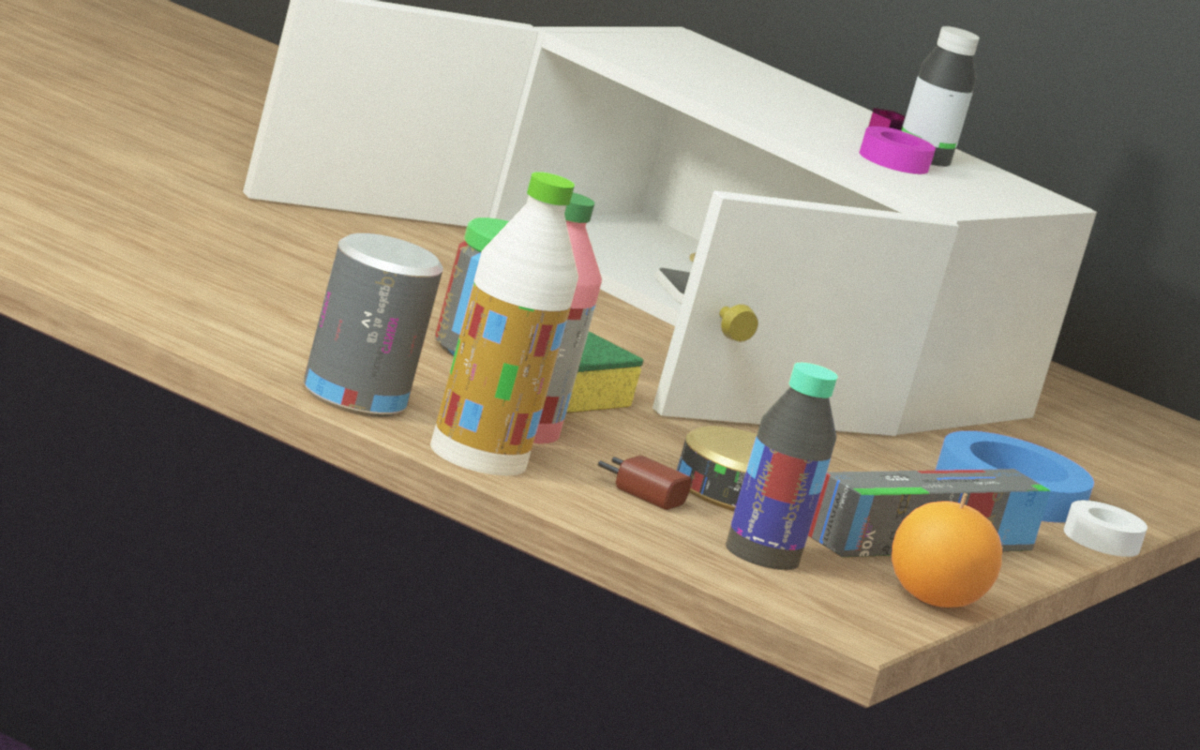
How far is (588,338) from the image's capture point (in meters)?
3.152

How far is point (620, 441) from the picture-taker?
3.070 meters

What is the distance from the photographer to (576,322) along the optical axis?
9.813ft

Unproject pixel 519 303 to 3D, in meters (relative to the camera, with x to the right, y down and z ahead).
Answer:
(-0.053, -0.048, 2.888)

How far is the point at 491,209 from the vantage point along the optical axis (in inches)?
137.69

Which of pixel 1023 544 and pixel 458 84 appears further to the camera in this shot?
pixel 458 84

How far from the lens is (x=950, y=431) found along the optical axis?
331.0cm

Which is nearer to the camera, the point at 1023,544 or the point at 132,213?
the point at 1023,544

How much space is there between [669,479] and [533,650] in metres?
0.947

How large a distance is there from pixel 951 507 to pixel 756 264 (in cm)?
31.6

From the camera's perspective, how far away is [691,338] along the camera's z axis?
10.269 feet

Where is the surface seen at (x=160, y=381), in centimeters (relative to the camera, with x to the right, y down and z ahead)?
(-30.5, 0.4, 300.9)

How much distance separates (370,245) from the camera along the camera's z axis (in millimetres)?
2969

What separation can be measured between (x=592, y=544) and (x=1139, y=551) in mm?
491

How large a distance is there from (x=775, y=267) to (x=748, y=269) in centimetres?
2.3

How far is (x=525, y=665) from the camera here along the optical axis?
3874 millimetres

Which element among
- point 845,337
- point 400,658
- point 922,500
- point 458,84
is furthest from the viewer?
point 400,658

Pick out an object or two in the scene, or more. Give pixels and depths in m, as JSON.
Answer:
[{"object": "bottle", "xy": [786, 472], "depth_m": 2.871}]
